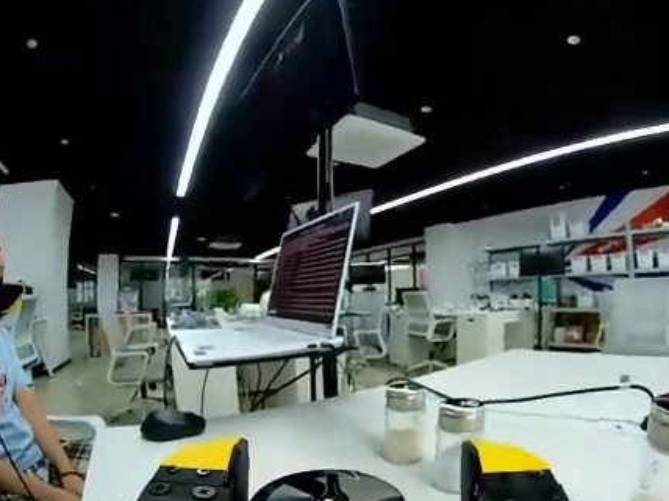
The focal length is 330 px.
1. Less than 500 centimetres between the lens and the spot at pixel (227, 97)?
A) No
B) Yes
B
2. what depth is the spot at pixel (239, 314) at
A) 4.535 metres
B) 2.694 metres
B
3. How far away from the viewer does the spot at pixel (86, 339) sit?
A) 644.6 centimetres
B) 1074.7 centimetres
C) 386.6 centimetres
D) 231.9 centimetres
C
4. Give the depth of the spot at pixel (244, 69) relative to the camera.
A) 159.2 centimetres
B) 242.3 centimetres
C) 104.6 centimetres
B
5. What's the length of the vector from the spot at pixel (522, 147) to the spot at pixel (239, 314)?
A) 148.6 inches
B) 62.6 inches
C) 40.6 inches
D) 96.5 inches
A
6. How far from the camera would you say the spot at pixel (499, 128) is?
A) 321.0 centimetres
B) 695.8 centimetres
A
